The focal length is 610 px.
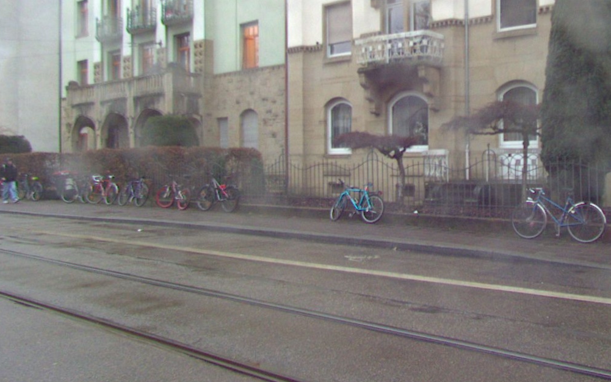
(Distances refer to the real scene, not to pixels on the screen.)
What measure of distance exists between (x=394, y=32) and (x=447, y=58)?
177 inches

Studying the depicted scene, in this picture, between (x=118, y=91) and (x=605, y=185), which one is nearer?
(x=605, y=185)

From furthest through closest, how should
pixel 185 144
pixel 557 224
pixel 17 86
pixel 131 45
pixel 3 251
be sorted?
pixel 17 86, pixel 131 45, pixel 185 144, pixel 3 251, pixel 557 224

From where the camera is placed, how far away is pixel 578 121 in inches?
425

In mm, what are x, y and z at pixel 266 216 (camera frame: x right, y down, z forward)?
(-988, 634, 16562)

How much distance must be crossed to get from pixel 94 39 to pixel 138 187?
16764 mm

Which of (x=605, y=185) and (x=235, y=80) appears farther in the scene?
(x=235, y=80)

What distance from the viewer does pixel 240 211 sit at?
17.3 metres

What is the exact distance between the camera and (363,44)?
20029 mm

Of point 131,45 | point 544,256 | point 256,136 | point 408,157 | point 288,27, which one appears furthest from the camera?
point 131,45

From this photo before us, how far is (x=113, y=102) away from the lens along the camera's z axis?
98.9ft

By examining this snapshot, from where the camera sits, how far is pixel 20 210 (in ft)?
74.9

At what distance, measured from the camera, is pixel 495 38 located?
59.3 feet

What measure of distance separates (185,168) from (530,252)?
1455 cm

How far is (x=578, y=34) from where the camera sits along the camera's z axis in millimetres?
10844

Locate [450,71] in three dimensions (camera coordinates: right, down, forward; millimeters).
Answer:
(4632, -3698, 18822)

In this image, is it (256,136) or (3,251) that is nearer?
(3,251)

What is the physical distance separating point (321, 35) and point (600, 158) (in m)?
14.5

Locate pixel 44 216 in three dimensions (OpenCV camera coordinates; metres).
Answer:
(-7.77, 0.71, 19.83)

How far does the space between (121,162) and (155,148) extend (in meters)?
1.99

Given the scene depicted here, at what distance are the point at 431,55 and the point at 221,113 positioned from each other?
11.9 m

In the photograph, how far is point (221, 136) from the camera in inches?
1112

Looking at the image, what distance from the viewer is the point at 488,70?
18.3 meters
